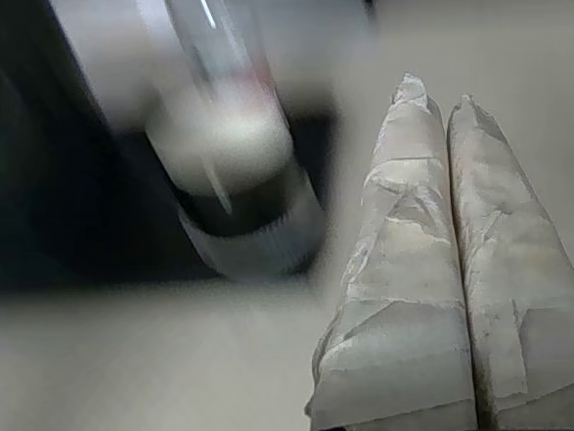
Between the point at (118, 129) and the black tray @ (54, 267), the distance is 7.6 inches.
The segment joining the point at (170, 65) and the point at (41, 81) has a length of 11.6 inches.
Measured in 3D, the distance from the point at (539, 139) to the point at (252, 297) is 12.0 inches.
